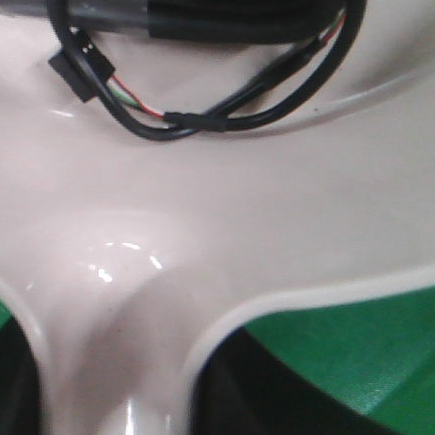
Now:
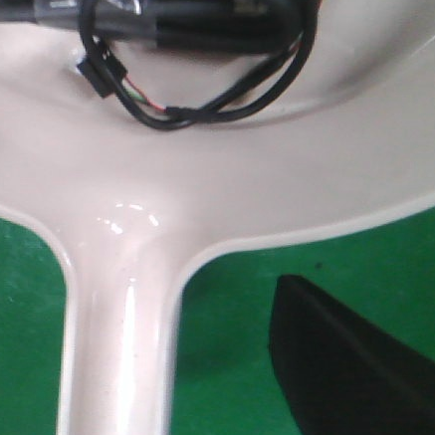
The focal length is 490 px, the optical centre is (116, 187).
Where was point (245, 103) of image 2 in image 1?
[261, 105]
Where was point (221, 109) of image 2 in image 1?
[233, 114]
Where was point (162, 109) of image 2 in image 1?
[160, 116]
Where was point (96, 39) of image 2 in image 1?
[73, 29]
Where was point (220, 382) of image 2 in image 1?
hidden
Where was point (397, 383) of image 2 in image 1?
on the gripper
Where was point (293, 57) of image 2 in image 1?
[323, 49]
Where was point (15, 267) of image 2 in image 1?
out of view
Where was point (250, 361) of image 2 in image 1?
hidden
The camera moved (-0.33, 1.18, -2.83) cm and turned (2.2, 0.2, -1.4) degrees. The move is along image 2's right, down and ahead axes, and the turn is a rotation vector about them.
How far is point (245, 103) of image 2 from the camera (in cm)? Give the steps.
In image 1: (261, 105)
Lens distortion: small
Without the rotation = (261, 105) rotated by (-2.2, -0.2, 1.4) degrees = (260, 128)
Disparity in y = 128 - 103 = 25 px
Pixels from centre = 128 - 187 = -59 px
Depth = (focal length · move down - pixels from centre · move ahead) / disparity = (490 · 1.18 - (-59) · (-2.83)) / 25 = (578.2 - 166.97) / 25 = 411.23 / 25 = 16.4 cm
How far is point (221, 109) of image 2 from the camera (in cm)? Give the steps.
In image 1: (233, 114)
Lens distortion: small
Without the rotation = (233, 114) rotated by (-2.2, -0.2, 1.4) degrees = (232, 136)
Disparity in y = 136 - 109 = 27 px
Pixels from centre = 136 - 187 = -51 px
Depth = (focal length · move down - pixels from centre · move ahead) / disparity = (490 · 1.18 - (-51) · (-2.83)) / 27 = (578.2 - 144.33) / 27 = 433.87 / 27 = 16.1 cm
